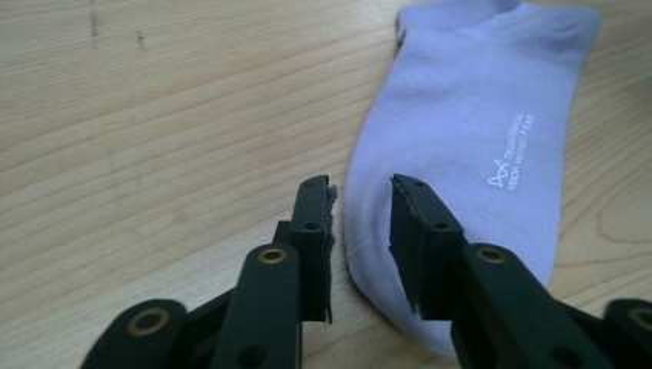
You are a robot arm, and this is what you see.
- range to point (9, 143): 5 inches
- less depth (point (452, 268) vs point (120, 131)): Point (452, 268)
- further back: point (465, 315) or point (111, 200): Point (111, 200)
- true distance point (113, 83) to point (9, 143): 2 inches
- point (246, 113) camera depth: 6 inches
